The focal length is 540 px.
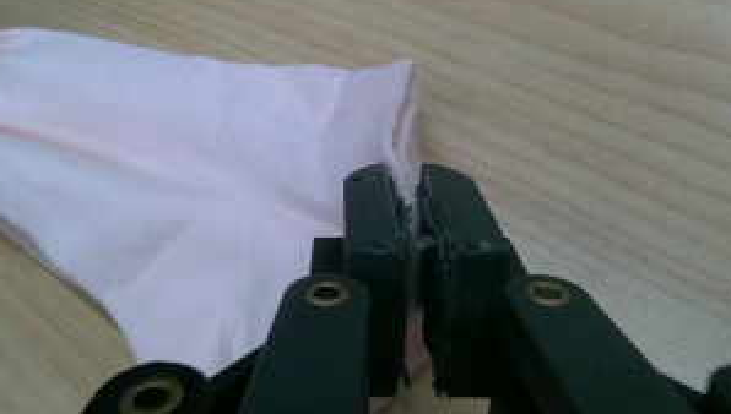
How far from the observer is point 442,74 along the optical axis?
0.503 ft

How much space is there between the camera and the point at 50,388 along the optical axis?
0.14 m

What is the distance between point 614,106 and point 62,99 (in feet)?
0.50

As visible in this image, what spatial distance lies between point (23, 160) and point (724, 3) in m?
0.20

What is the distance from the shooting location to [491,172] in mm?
136

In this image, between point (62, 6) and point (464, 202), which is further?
point (62, 6)

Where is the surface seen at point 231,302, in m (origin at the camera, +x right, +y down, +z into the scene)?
(-0.025, 0.018, 0.100)

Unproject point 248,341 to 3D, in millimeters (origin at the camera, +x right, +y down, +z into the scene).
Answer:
(-21, 24, 96)

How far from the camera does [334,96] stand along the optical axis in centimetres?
11.9

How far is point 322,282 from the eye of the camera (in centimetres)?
7.1

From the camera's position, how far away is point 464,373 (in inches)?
3.04

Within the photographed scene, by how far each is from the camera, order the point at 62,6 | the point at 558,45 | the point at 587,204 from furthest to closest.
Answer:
the point at 62,6, the point at 558,45, the point at 587,204

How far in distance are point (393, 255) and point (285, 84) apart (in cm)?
6.9

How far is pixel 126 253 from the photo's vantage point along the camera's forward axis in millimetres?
115

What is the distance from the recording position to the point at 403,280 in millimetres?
76

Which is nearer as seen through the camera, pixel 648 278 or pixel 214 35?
pixel 648 278

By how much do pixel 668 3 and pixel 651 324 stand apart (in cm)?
9.2

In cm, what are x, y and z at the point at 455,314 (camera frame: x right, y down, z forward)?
(1.2, 1.5, 7.5)

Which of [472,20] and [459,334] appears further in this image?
[472,20]

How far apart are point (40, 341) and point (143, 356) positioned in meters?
0.06

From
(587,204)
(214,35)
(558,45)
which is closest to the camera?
(587,204)

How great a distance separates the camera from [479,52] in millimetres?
154
